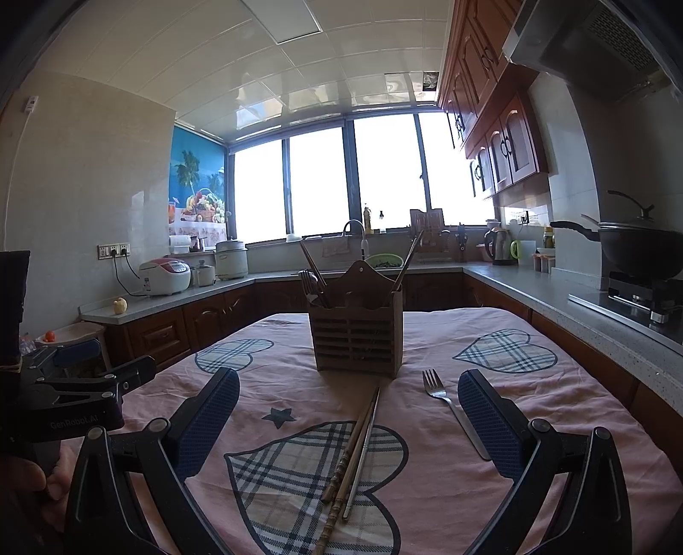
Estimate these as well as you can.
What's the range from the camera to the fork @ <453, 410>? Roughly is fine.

29 cm

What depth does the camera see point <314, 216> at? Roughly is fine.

246 cm

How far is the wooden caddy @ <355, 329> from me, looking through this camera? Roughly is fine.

42 cm

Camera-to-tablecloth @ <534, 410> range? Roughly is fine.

24 cm

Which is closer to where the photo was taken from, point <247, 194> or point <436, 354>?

point <436, 354>

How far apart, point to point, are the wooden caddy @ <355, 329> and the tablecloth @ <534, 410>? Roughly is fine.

29 cm

